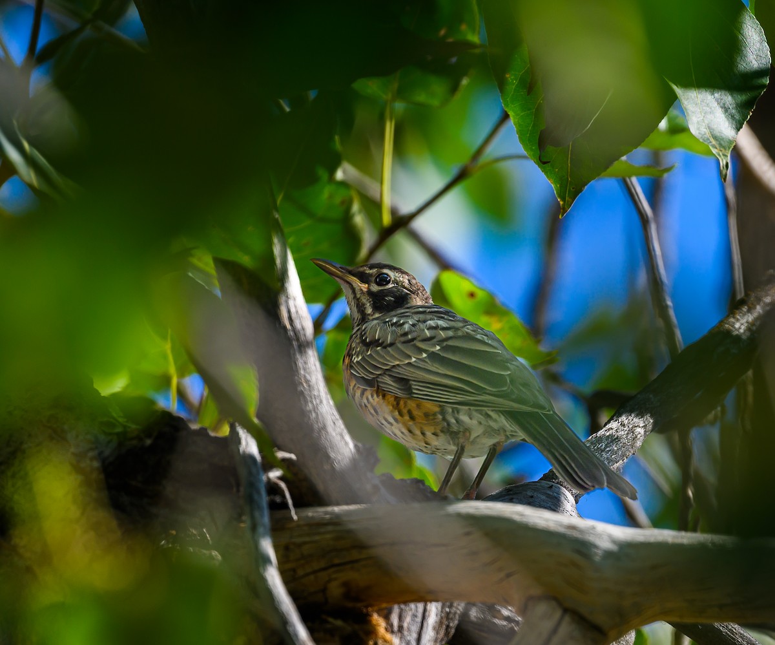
### What's the juvenile robin at (449, 382)'s width?
[1] 15.7 centimetres
[2] 8.3 centimetres
[2]

### Length of the juvenile robin at (449, 382)?
[1] 83.6 centimetres
[2] 44.3 centimetres
[3] 23.4 centimetres
[4] 158.0 centimetres
[3]

### Looking at the tree branch at (656, 268), how wide is it? Report lengths in cm.
1.0 centimetres

### At what distance from the camera does the juvenile robin at (449, 382) appear?
[1] 99.7 centimetres
[2] 66.8 centimetres
[3] 148.9 centimetres
[4] 44.7 centimetres
[2]

